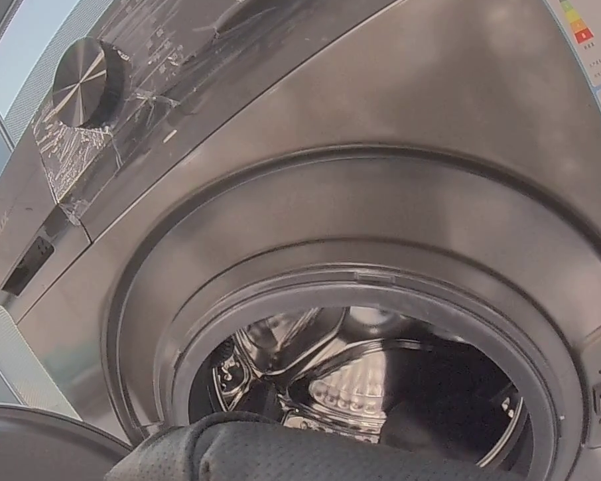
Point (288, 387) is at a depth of 598 mm.
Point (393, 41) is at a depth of 156 mm.
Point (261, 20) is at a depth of 162 mm.
